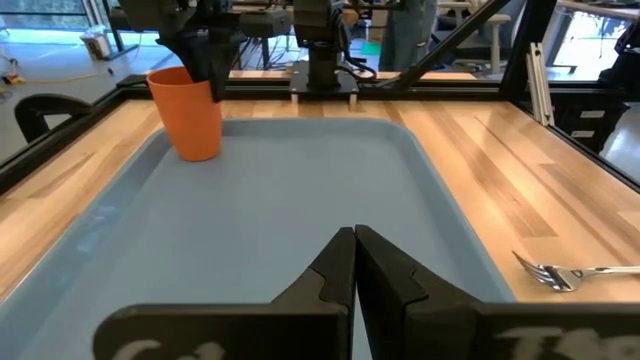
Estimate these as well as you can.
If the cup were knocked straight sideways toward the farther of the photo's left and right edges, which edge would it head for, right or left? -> right
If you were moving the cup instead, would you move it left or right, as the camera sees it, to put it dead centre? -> right
